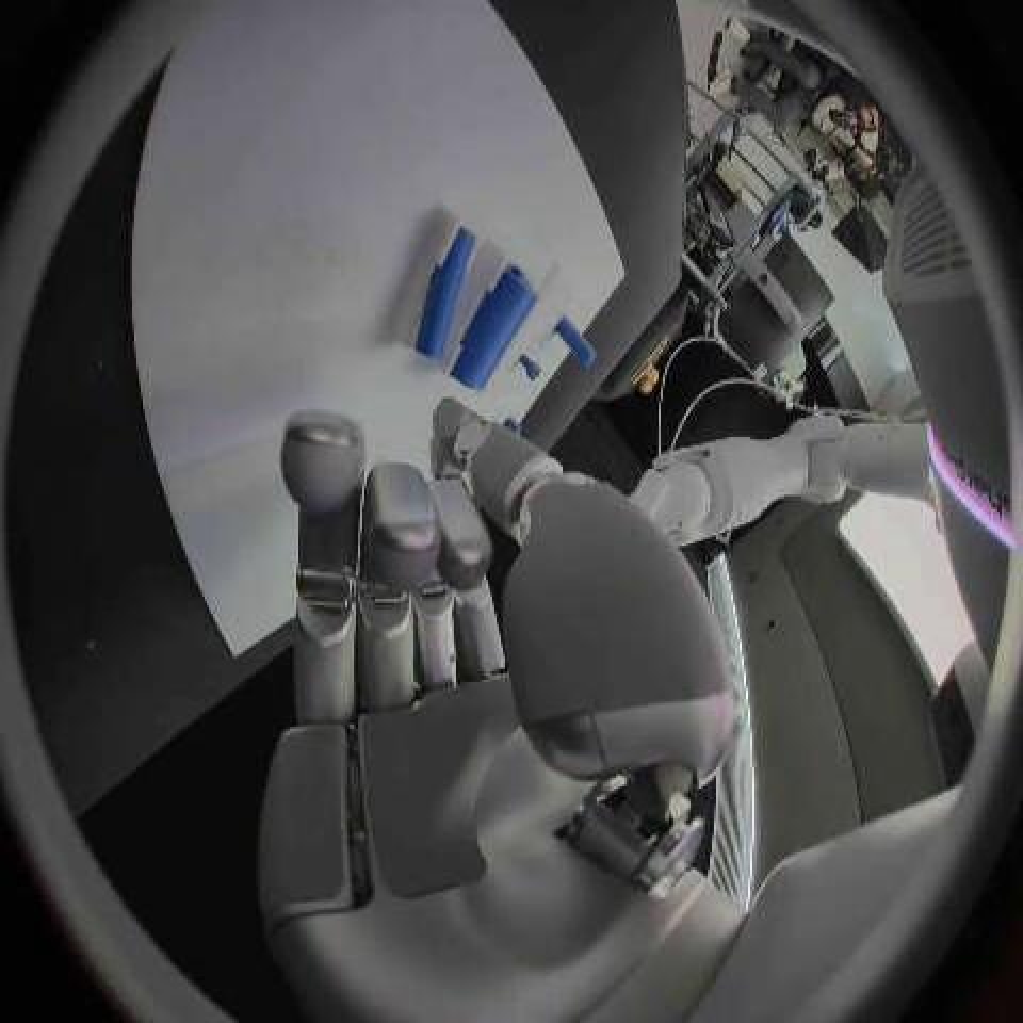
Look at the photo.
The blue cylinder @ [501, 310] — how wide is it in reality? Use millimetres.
23 mm
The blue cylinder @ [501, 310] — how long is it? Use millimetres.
61 mm
